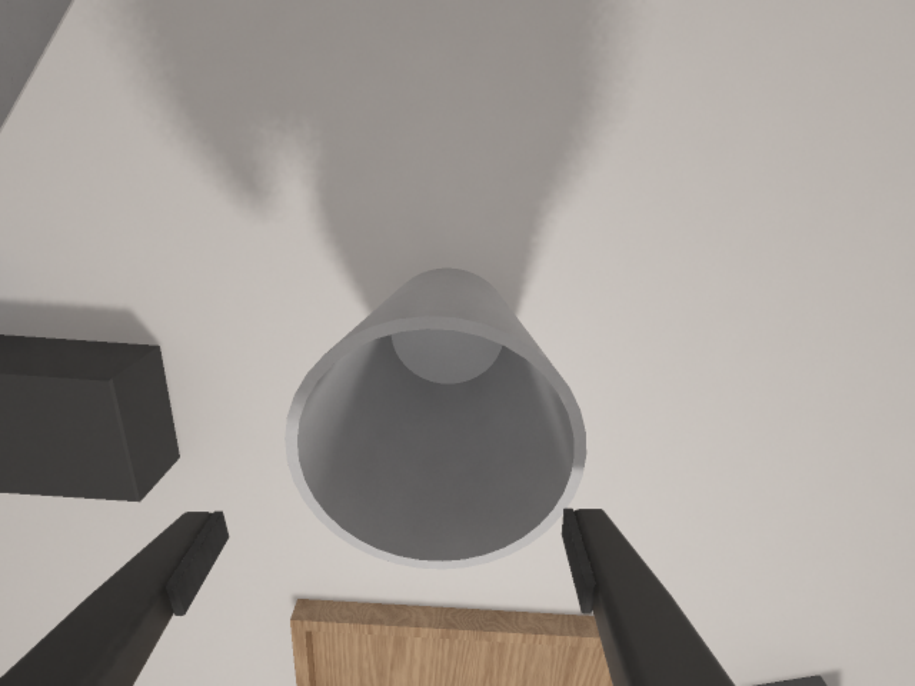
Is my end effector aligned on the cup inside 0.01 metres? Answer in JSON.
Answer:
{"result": false}
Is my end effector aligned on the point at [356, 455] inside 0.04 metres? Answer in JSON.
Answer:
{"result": true}
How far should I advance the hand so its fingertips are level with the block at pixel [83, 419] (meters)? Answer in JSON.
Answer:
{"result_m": 0.071}
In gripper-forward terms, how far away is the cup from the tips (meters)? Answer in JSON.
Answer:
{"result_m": 0.068}
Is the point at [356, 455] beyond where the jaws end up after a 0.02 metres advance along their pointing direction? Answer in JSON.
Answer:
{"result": true}
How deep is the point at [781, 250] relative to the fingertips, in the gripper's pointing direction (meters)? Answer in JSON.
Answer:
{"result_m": 0.100}
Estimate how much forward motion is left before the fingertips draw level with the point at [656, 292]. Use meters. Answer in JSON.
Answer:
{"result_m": 0.100}
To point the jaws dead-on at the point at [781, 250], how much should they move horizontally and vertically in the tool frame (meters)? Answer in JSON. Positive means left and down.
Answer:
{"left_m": -0.138, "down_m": -0.041}
